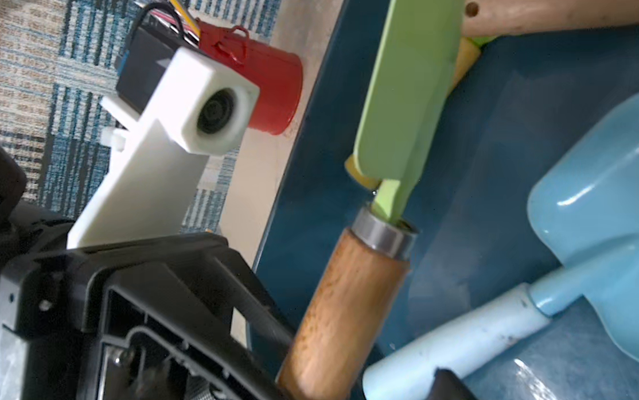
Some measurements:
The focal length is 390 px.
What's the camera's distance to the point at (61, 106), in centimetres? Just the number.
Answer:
50.1
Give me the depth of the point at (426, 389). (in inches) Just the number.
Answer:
8.2
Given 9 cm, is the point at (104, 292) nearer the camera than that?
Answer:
No
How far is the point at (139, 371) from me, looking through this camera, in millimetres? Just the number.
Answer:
138
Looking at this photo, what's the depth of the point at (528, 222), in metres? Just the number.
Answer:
0.196
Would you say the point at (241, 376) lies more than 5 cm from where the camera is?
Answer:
Yes
